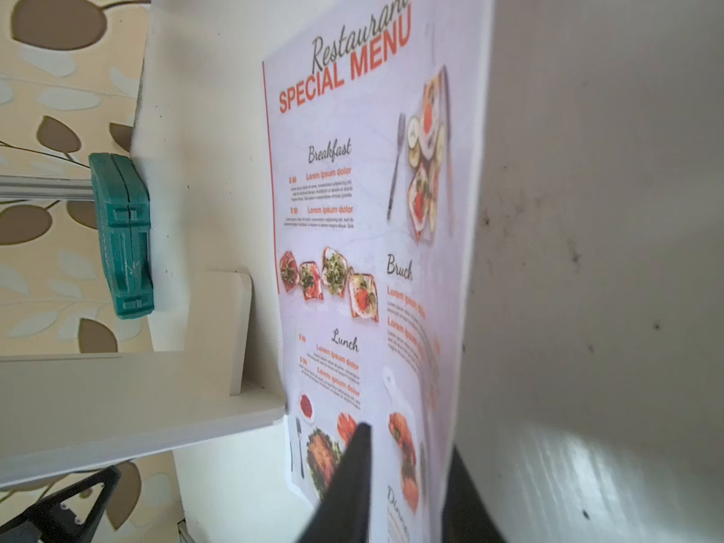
* **foreground pick, pixel (111, 433) vs pixel (222, 429):** Pixel (111, 433).
* **foreground pick, pixel (488, 345) vs pixel (72, 29):** Pixel (488, 345).
* **foreground pick, pixel (412, 157) vs pixel (282, 342):** Pixel (412, 157).
* **pixel (431, 426) distance from viewpoint:** 0.13 metres.
* **true distance pixel (282, 342) to pixel (412, 157):** 0.16 metres.
* **range pixel (72, 29) to pixel (222, 429):** 0.50 metres.
